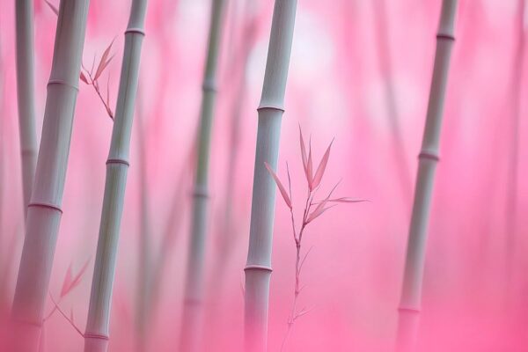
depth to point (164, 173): 3.02 m
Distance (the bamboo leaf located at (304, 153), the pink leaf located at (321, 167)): 0.04 m
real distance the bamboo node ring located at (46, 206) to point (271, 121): 0.42 m
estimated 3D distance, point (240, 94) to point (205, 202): 0.33 m
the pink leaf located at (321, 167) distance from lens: 2.30 m
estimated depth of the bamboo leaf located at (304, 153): 2.30 m
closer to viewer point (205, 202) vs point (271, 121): Point (271, 121)
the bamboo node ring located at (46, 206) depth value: 2.20 m
